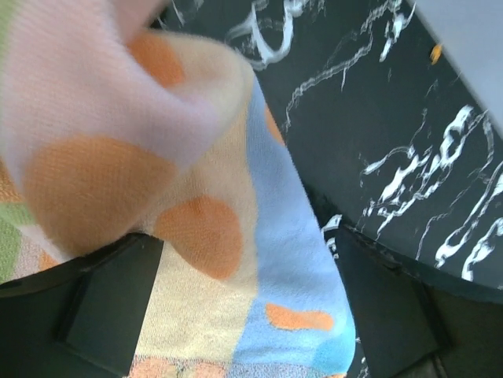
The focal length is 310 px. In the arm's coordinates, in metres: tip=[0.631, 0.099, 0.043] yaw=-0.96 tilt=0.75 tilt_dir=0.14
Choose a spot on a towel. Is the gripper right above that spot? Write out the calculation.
Towel: at (140, 129)
Where the gripper would land: (247, 230)
Gap right in the picture ~ -0.047 m
Gap up in the picture ~ 0.048 m
Picture right, in the arm's axes = (cos(yaw), sin(yaw)) = (cos(-0.96), sin(-0.96)) = (0.574, -0.819)
Picture up, in the arm's axes = (-sin(yaw), cos(yaw)) = (0.819, 0.574)
Move = gap right * picture right + gap up * picture up = -0.047 * (0.574, -0.819) + 0.048 * (0.819, 0.574) = (0.012, 0.066) m
Goal = tip + move = (0.631, 0.099) + (0.012, 0.066) = (0.643, 0.165) m
Length of the move = sqrt(0.012**2 + 0.066**2) = 0.067 m
Lined up (within 0.02 m)? 0.067 >= 0.02, so no
